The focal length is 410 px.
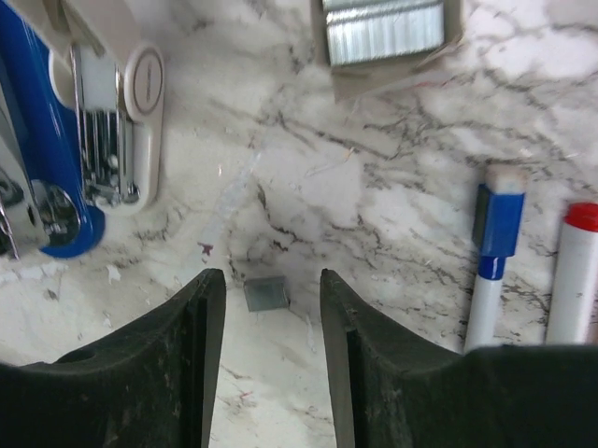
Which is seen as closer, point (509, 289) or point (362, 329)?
point (362, 329)

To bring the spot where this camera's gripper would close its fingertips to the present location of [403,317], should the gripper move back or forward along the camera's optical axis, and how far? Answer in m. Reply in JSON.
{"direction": "forward", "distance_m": 0.020}

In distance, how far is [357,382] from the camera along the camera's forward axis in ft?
0.24

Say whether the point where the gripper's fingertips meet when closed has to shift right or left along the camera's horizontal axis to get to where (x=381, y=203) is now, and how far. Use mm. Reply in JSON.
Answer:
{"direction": "right", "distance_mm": 41}

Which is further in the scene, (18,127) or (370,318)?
(18,127)

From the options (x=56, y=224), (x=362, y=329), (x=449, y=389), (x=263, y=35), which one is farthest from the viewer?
(x=56, y=224)

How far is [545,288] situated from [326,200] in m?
0.09

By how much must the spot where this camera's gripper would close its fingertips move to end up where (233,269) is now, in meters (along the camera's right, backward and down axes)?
(-0.017, -0.021, -0.001)

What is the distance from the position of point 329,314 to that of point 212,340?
3.7 centimetres

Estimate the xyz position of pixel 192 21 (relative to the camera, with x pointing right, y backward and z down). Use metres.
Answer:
(-0.036, -0.136, -0.069)

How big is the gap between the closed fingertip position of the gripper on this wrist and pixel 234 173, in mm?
42

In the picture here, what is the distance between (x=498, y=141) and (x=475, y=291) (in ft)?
0.18

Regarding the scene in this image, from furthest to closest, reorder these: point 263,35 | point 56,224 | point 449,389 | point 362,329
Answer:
point 56,224 > point 263,35 > point 362,329 > point 449,389

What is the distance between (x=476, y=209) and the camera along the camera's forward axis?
0.15 meters

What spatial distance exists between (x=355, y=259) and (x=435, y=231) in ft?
0.10

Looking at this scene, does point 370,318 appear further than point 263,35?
No

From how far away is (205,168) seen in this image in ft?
0.51

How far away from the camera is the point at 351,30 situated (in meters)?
0.13

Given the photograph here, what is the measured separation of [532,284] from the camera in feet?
0.52

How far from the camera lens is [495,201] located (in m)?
0.14

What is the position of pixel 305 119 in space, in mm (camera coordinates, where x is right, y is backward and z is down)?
(2, -144, -37)

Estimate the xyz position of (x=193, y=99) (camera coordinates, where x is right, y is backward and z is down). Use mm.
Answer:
(-38, -145, -45)

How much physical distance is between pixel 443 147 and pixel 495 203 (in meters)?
0.03

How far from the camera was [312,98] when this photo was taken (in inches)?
5.56

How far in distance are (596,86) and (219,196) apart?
0.13m

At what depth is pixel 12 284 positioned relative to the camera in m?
0.19

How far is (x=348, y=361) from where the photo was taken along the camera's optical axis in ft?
0.27
